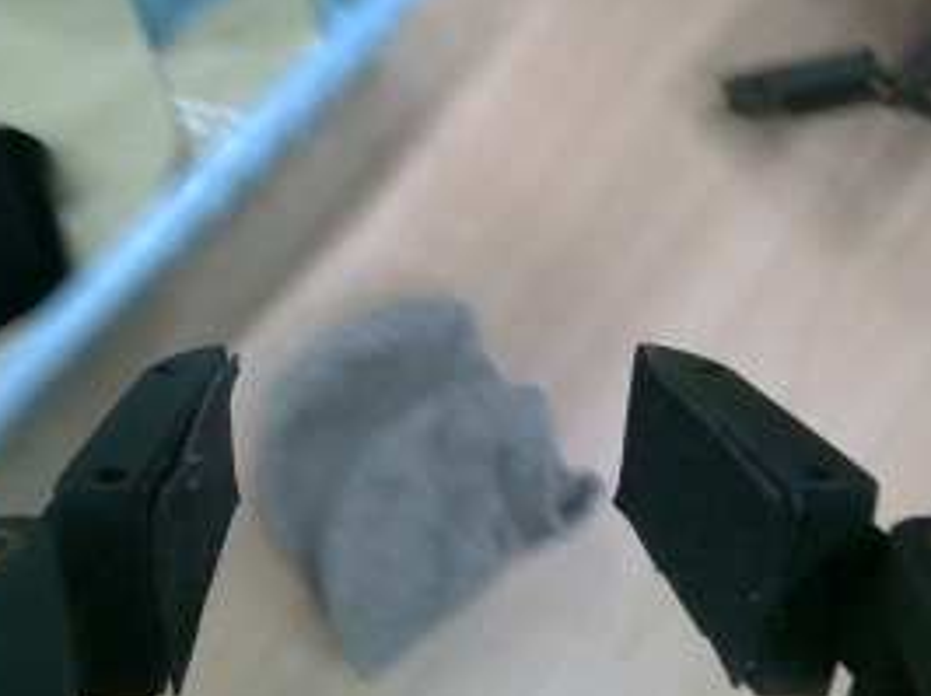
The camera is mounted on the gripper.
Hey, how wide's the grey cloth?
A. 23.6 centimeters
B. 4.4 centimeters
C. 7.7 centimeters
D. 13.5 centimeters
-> C. 7.7 centimeters
